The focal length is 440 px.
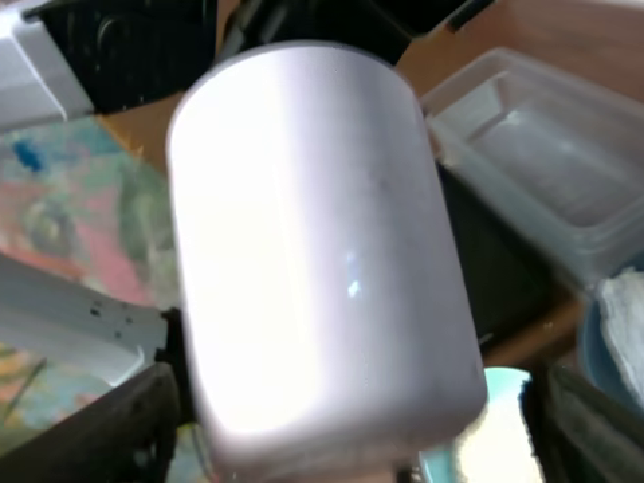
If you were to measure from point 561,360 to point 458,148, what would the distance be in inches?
9.59

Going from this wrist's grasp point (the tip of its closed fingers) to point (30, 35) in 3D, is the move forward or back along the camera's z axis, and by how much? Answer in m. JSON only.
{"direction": "forward", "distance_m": 0.123}

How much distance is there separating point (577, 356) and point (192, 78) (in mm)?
370

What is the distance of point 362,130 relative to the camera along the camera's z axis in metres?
0.089

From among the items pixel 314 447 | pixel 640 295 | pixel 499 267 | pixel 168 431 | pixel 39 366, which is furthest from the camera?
pixel 39 366

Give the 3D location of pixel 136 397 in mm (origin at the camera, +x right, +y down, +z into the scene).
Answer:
(-33, 28, 78)

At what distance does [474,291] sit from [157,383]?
16.61 inches

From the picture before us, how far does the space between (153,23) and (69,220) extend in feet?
2.975

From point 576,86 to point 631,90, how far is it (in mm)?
156

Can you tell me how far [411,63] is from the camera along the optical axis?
2.834ft

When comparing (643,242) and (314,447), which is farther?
(643,242)

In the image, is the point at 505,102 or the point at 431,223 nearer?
the point at 431,223

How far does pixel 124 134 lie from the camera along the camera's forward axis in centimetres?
96.5

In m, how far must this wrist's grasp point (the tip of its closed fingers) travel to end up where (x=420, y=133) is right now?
0.062

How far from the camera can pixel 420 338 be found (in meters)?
0.073

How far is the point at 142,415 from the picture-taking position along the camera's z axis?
8.0cm

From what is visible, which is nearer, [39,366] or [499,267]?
[499,267]

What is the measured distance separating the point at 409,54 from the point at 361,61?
88.8 centimetres

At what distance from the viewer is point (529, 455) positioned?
1.098 ft

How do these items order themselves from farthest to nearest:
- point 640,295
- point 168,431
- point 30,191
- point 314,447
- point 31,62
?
point 30,191 → point 640,295 → point 31,62 → point 168,431 → point 314,447

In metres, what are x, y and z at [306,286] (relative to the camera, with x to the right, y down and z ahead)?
(-0.003, 0.008, 0.076)

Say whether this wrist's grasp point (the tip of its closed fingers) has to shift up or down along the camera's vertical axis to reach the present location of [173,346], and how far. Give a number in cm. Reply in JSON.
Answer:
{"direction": "down", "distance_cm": 6.2}

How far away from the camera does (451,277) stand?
3.33 inches

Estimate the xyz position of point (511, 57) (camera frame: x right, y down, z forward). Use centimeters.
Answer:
(23.5, -22.7, 52.1)

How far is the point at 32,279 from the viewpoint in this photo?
0.350 meters

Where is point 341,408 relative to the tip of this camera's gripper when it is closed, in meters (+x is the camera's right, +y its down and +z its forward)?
(-0.001, -0.008, -0.025)

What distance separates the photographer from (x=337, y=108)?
9.1 cm
